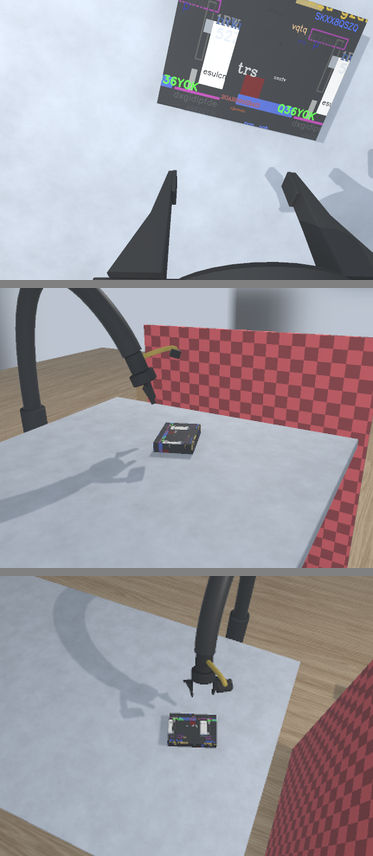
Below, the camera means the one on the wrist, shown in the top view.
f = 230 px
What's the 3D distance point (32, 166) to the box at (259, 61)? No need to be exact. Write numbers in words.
ten inches
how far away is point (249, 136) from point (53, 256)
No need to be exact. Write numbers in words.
twelve inches
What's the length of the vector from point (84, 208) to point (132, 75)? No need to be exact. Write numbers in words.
seven inches
